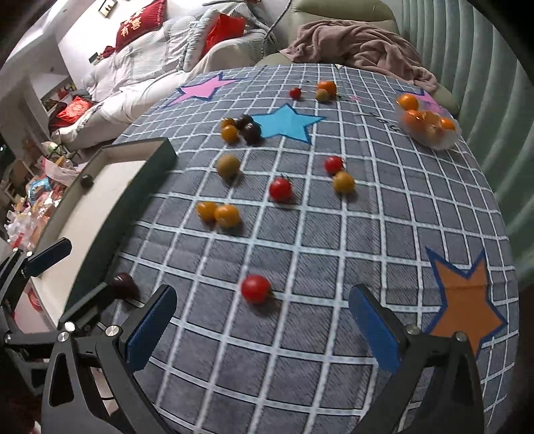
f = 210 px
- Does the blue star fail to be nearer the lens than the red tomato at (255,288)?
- Yes.
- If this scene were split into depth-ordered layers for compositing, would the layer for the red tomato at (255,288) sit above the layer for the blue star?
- Yes.
